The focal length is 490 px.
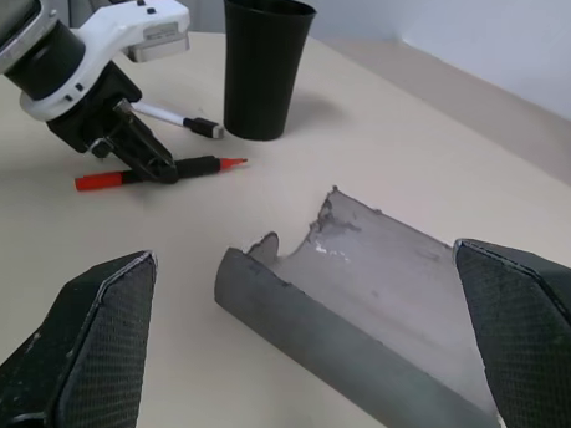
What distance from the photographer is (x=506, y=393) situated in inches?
3.26

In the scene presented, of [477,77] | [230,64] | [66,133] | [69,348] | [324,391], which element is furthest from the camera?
[477,77]

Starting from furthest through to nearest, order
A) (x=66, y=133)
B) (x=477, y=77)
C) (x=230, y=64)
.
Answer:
(x=477, y=77)
(x=230, y=64)
(x=66, y=133)

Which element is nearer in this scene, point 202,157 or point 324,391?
point 324,391

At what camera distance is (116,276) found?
80 mm

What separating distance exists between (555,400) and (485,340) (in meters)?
0.022

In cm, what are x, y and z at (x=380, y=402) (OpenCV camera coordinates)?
(4.5, 8.9, 23.1)

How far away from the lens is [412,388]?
8.88 inches

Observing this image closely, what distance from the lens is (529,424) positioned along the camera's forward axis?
3.00 inches

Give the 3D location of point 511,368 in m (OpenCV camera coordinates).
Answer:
(0.037, 0.025, 0.081)

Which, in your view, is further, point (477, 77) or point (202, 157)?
point (477, 77)

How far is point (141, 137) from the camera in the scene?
1.115 ft

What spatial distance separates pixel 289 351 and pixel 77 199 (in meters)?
0.190

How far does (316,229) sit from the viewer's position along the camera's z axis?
0.347 m

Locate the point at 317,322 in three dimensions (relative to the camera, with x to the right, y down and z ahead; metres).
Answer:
(0.016, 0.055, 0.246)

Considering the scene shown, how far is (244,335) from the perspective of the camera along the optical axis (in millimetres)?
261

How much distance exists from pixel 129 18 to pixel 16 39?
0.074 m

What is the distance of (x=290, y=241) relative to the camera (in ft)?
1.124

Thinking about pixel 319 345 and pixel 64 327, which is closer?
pixel 64 327

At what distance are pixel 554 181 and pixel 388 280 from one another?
0.970 ft

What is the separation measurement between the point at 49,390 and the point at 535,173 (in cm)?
54.7

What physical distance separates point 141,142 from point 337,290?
0.555 feet

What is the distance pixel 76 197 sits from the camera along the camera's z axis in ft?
1.122
